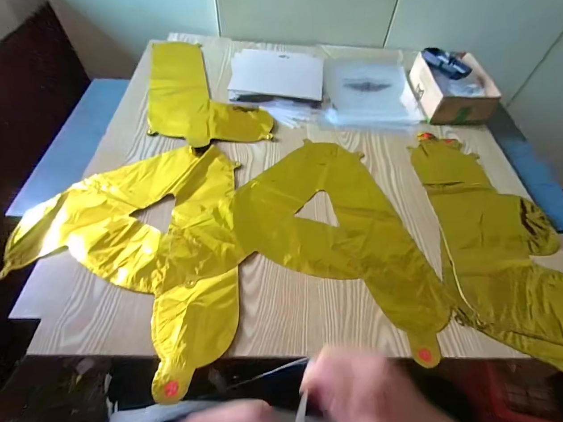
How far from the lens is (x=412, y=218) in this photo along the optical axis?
50.8 cm

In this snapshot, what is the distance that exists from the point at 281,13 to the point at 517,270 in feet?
2.655

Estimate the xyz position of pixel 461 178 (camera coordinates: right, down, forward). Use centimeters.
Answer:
(33.9, -6.1, 56.8)

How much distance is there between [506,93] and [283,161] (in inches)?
36.70

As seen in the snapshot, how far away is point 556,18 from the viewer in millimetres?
847

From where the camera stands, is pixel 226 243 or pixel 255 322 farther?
pixel 226 243

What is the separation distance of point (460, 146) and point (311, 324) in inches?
19.34

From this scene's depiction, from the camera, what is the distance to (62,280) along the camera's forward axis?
41.8 centimetres

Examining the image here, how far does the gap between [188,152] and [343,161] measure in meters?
0.293

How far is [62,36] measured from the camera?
0.970 metres

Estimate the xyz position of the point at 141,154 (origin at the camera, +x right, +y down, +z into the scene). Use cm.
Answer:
(-26.2, -10.6, 56.9)

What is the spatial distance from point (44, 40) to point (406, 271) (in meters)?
1.206

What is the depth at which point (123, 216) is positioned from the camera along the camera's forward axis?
47.9 cm

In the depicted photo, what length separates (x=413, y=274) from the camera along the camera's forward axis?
450mm

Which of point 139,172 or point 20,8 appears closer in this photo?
point 139,172

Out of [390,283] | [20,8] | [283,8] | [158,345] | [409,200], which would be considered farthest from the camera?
[20,8]

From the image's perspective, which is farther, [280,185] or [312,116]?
[312,116]

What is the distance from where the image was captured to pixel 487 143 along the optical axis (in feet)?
2.076

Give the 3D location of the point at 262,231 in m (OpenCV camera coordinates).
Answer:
(-0.030, 0.032, 0.484)

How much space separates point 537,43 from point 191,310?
3.966 feet

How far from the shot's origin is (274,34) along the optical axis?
859 millimetres

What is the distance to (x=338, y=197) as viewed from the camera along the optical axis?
52.8cm

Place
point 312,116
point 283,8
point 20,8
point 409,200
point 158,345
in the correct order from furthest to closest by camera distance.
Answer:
point 20,8
point 283,8
point 312,116
point 409,200
point 158,345
